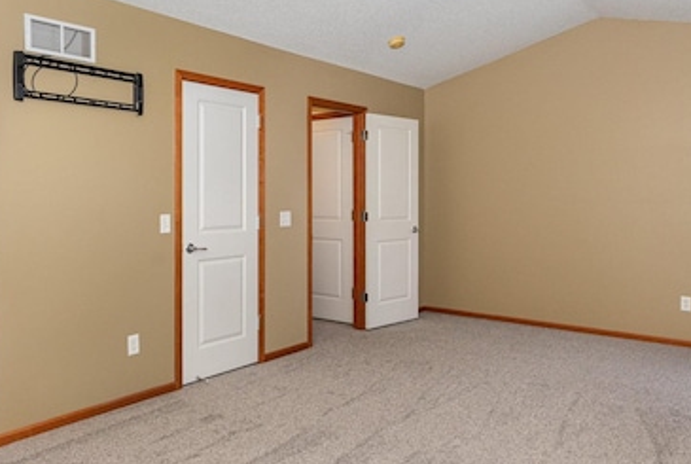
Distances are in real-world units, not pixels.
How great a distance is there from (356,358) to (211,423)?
63.0 inches

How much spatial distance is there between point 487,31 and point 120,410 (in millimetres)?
4086

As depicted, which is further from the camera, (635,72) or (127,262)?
(635,72)

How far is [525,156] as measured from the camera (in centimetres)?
589

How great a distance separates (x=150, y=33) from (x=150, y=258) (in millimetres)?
1394

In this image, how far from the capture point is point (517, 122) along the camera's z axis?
232 inches

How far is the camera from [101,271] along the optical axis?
11.3 ft

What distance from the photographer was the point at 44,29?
310 centimetres

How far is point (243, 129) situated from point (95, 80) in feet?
4.06

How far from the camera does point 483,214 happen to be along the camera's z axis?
242 inches

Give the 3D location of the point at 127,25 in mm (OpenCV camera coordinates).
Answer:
(-1298, -1230, 3491)

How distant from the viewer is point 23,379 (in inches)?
123

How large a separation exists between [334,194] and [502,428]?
121 inches

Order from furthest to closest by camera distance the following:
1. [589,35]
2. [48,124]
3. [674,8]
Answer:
[589,35]
[674,8]
[48,124]

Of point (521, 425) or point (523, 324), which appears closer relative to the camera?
point (521, 425)

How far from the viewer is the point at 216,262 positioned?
4.25 meters

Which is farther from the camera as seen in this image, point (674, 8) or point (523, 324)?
point (523, 324)

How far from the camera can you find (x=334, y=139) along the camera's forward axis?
5.83m

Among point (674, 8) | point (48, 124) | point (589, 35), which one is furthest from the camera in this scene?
point (589, 35)

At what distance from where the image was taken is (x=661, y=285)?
5.31 metres

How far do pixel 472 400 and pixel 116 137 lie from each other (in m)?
2.68

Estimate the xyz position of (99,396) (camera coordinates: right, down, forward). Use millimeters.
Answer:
(-1432, 952, 3501)

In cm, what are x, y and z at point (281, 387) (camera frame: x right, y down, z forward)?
(-43, 102, 403)
